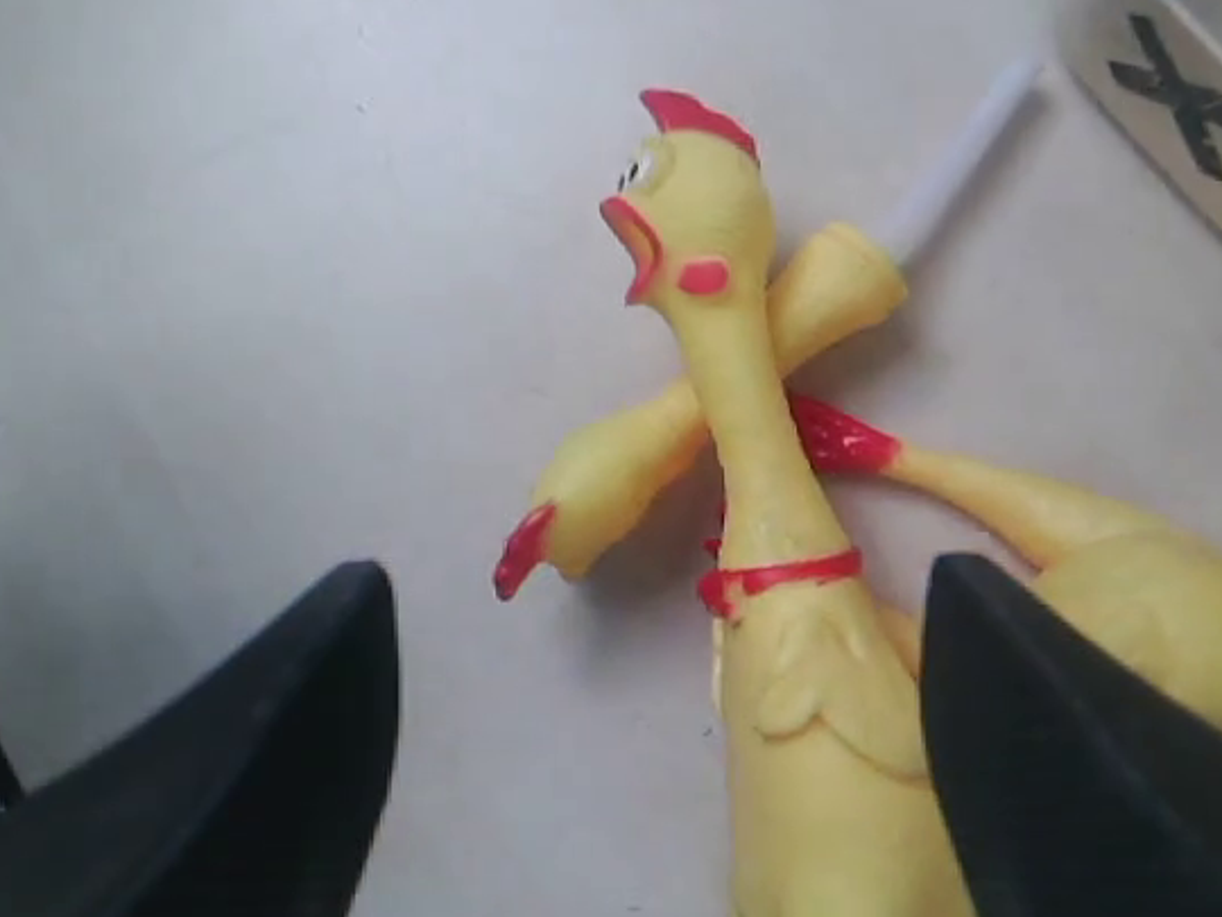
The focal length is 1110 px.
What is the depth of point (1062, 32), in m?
0.394
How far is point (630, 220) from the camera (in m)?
0.348
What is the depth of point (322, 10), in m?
0.457
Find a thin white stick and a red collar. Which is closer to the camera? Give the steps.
Thin white stick: at (906, 229), depth ≈ 40.6 cm
Red collar: at (720, 585), depth ≈ 33.2 cm
Comparison: 33.2 < 40.6
Closer to the camera: red collar
